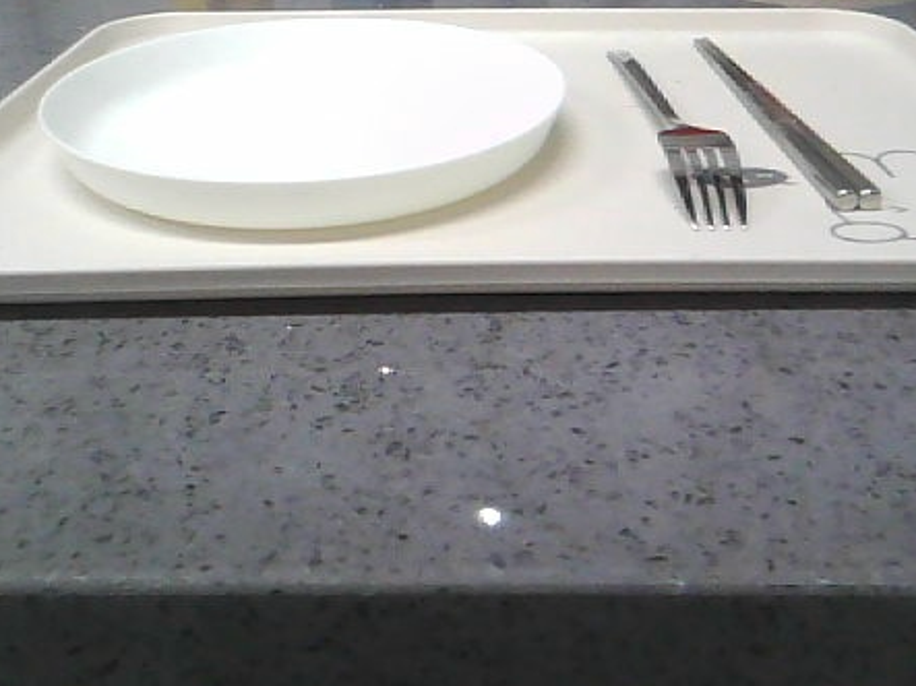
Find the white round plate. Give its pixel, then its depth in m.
(125, 122), 0.387 m
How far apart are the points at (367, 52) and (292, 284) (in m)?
0.211
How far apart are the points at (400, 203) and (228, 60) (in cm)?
17.2
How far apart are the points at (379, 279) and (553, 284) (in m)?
0.045
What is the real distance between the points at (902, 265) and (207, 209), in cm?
19.0
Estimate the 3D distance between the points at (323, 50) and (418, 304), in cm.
21.1
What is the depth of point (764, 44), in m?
0.498
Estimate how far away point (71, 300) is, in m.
0.266
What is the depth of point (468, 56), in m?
0.435
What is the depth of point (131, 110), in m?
0.396
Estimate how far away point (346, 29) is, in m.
0.452
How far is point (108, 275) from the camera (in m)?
0.258
